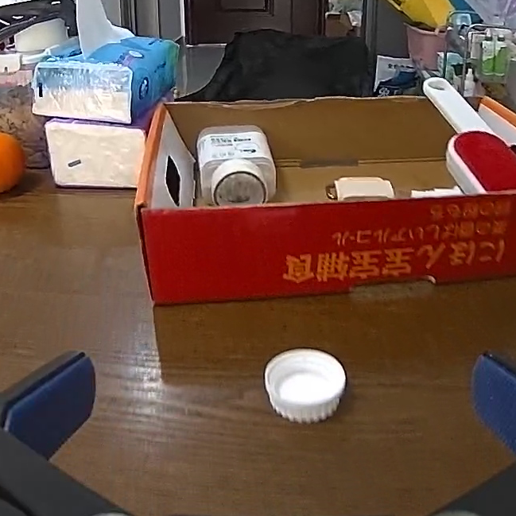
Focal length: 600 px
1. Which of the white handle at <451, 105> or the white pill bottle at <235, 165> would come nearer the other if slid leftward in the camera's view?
The white handle.
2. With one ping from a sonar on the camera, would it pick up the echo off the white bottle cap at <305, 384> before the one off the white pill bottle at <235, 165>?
Yes.
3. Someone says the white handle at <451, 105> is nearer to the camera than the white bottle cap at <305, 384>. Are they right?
No.
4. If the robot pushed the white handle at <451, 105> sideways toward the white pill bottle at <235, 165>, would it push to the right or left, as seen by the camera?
Left.
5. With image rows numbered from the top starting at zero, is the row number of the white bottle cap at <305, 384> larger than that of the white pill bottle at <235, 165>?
Yes.
